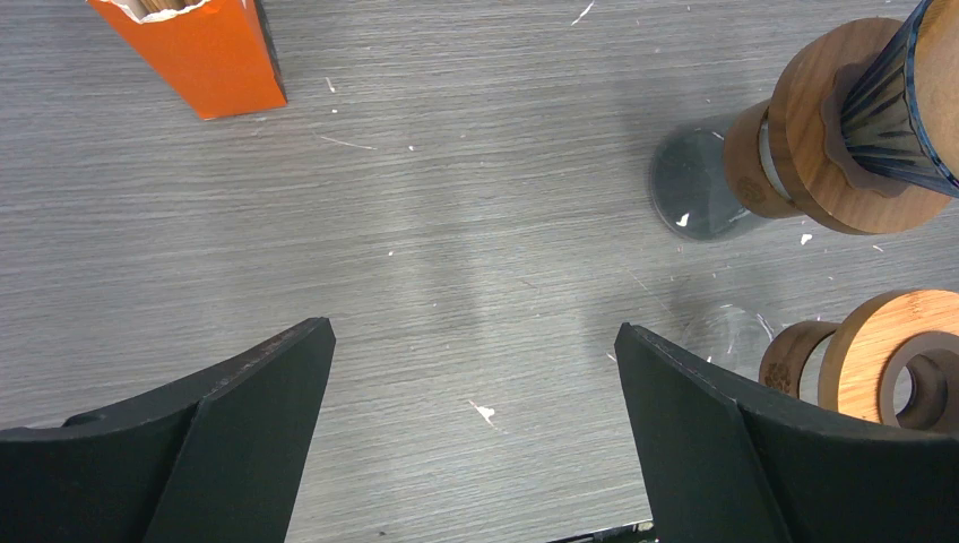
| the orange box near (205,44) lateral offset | Left by 124 millimeters. |
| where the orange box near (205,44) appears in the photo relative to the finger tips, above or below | Above. |
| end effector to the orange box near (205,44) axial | 143 millimeters. |
